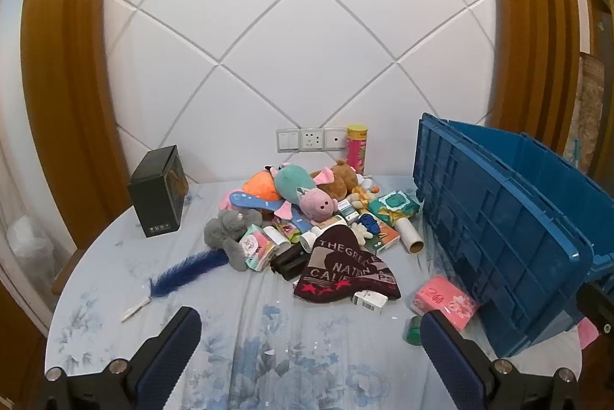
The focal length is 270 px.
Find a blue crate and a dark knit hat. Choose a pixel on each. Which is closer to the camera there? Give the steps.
Blue crate: pixel (525, 218), depth ~ 27.9 cm
Dark knit hat: pixel (344, 270), depth ~ 52.9 cm
Comparison: 27.9 < 52.9
Closer: blue crate
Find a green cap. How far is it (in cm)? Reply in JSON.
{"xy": [412, 330], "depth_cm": 42.1}
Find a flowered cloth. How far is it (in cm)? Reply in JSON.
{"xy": [292, 395], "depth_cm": 36.3}
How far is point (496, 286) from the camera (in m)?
0.349
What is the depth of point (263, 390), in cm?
36.9
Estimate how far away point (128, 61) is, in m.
0.631
